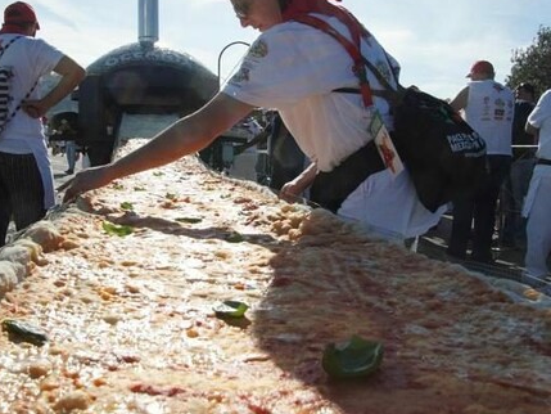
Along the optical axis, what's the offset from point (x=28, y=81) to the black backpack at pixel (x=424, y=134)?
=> around -1.13 m
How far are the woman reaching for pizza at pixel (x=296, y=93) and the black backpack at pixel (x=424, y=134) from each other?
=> around 0.34 m
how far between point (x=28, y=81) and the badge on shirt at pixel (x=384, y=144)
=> around 1.57 m
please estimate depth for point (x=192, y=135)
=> around 2.67 m
